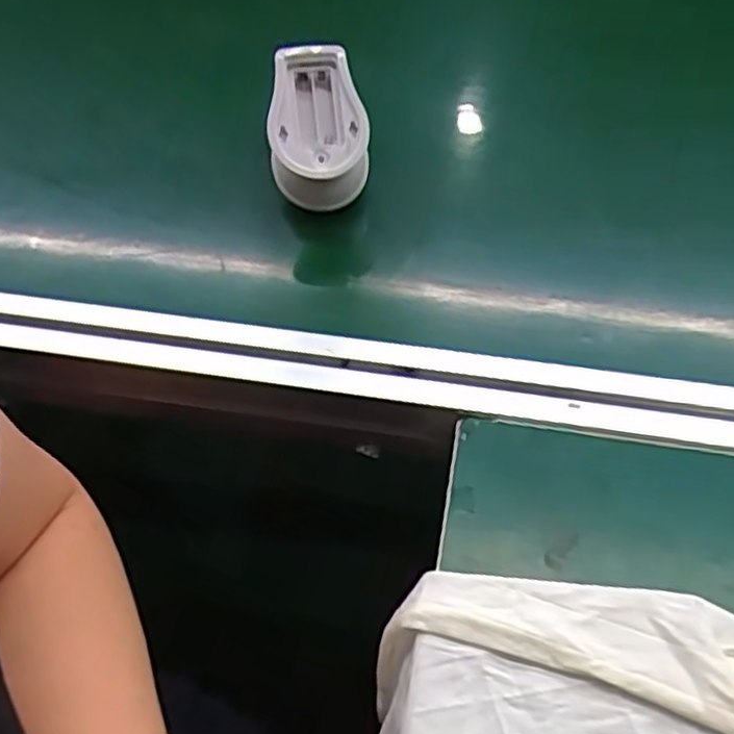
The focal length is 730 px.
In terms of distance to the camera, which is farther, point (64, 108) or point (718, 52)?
point (64, 108)

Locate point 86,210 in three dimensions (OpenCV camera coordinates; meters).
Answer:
(-0.225, -0.126, 0.593)

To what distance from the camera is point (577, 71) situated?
0.548 meters

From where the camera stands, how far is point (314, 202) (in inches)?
18.55

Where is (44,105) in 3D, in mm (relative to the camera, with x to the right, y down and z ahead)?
(-252, -205, 575)

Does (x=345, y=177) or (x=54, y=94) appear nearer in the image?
(x=345, y=177)

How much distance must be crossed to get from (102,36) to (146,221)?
13.7 cm

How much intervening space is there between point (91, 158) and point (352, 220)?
23.4 cm

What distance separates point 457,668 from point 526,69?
43.8 centimetres

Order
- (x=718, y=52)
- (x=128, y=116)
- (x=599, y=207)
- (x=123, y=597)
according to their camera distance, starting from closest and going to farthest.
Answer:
(x=123, y=597)
(x=718, y=52)
(x=128, y=116)
(x=599, y=207)

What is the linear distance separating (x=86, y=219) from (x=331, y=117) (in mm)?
250

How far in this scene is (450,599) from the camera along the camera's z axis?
1.086ft

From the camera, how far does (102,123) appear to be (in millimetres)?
568

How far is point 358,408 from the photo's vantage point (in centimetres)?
40.1

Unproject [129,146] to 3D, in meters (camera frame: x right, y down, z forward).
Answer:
(-0.183, -0.170, 0.566)

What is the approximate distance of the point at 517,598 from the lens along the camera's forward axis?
33.4 cm

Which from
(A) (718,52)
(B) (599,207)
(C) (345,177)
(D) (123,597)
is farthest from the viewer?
(B) (599,207)

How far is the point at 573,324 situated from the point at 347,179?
15.89 inches

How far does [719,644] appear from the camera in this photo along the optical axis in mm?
312

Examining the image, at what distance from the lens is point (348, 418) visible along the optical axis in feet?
1.351

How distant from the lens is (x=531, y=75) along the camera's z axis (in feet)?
1.831

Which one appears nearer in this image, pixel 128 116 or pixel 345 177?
pixel 345 177

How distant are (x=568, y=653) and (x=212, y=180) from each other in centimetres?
40.5
